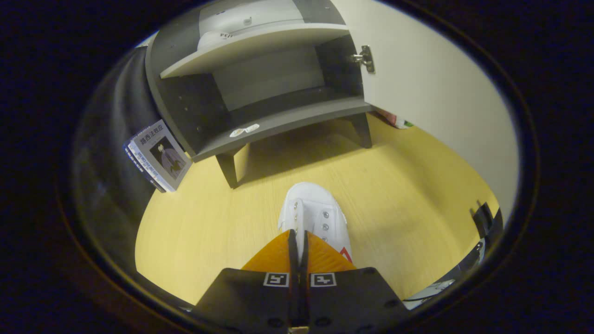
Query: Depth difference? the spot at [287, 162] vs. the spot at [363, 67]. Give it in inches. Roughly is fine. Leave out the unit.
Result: 7
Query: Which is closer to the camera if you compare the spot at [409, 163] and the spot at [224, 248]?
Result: spot at [224, 248]
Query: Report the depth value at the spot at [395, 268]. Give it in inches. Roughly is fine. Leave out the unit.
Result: 5
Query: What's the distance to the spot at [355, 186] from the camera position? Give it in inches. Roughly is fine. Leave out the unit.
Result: 10
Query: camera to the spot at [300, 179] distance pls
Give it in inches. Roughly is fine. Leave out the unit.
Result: 12
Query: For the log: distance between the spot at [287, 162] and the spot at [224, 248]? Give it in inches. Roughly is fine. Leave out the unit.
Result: 10
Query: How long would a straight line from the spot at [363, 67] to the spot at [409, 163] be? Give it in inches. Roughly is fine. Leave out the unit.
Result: 9
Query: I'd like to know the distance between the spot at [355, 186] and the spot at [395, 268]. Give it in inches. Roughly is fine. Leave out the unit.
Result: 7
